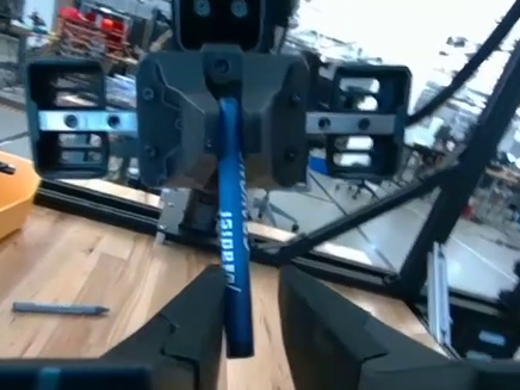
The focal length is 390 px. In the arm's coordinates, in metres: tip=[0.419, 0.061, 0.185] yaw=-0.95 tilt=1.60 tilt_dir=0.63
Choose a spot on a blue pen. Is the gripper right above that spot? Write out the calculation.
Blue pen: at (233, 227)
Where the gripper would land: (257, 285)
Gap right in the picture ≈ -0.010 m
Gap up in the picture ≈ 0.008 m
Picture right, in the arm's axes = (cos(yaw), sin(yaw)) = (cos(-0.95), sin(-0.95)) = (0.582, -0.813)
Picture up, in the arm's axes = (-sin(yaw), cos(yaw)) = (0.813, 0.582)
Move = gap right · picture right + gap up · picture up = -0.010 · (0.582, -0.813) + 0.008 · (0.813, 0.582) = (0.001, 0.013) m
Target = tip + move = (0.419, 0.061) + (0.001, 0.013) = (0.420, 0.074) m
Length of the move = √(0.001² + 0.013²) = 0.013 m
Lined up (within 0.02 m)? 0.013 < 0.02, so yes
